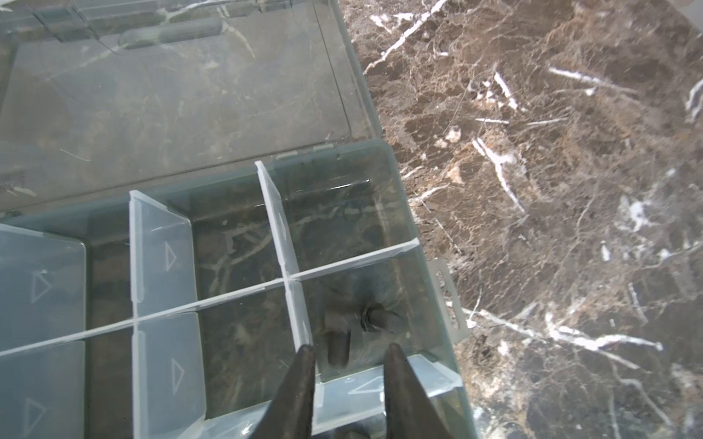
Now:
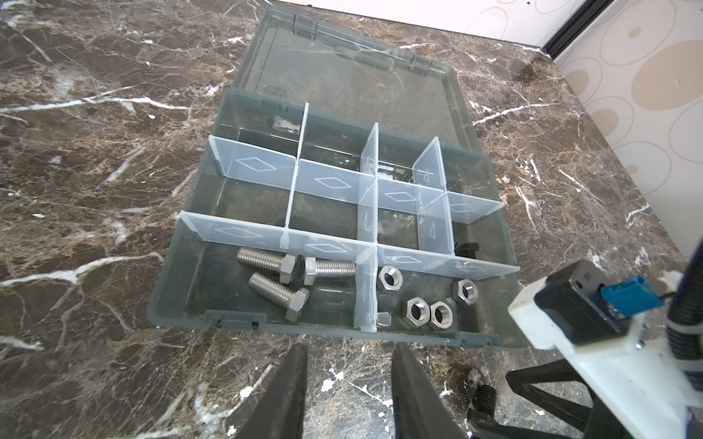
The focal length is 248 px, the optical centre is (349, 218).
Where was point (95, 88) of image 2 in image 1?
out of view
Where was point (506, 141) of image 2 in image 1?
[447, 61]
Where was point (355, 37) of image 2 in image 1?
[150, 0]
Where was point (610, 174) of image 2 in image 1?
[648, 31]
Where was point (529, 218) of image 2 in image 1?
[505, 189]
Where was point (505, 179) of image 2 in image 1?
[453, 135]
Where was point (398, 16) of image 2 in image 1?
out of view
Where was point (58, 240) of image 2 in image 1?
out of view
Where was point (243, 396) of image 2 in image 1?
out of view
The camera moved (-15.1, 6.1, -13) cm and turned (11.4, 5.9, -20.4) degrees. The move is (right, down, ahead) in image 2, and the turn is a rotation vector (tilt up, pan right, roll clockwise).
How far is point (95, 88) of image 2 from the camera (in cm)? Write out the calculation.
In image 1: out of view, so can't triangulate
Depth: about 25.2 cm
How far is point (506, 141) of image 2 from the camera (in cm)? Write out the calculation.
In image 1: (447, 61)
Lens distortion: small, but non-square pixels can throw off triangulation
Depth: about 39.6 cm
